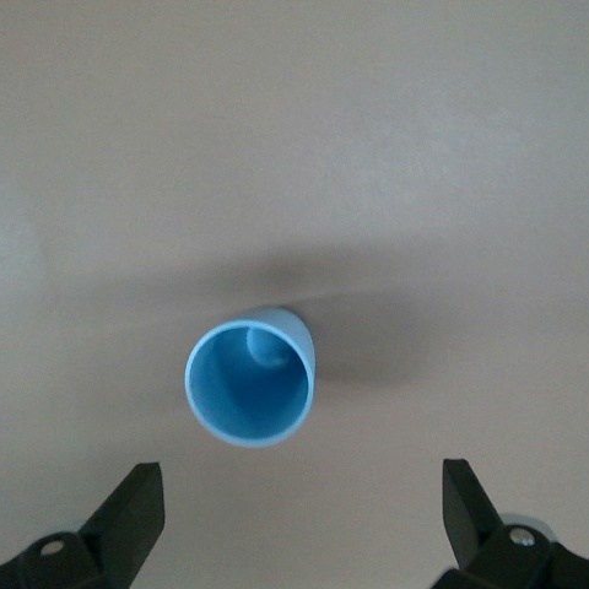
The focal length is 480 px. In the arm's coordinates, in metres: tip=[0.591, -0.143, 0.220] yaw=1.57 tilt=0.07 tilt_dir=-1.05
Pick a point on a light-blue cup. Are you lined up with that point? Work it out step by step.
Light-blue cup: pixel (250, 368)
Where the gripper would land: (335, 327)
Offset right in the image ≈ -0.068 m
Offset up in the image ≈ -0.032 m
Image right, in the arm's axes = (cos(yaw), sin(yaw)) = (cos(1.57), sin(1.57)) = (0.001, 1.000)
Image up, in the arm's axes = (-sin(yaw), cos(yaw)) = (-1.000, 0.001)
Move = offset right × image right + offset up × image up = -0.068 × (0.001, 1.000) + (-0.032) × (-1.000, 0.001) = (0.032, -0.068) m
Goal = tip + move = (0.591, -0.143) + (0.032, -0.068) = (0.623, -0.211) m
Length of the move = √(0.032² + (-0.068)²) = 0.075 m
Lined up (within 0.02 m)? 0.075 ≥ 0.02, so no
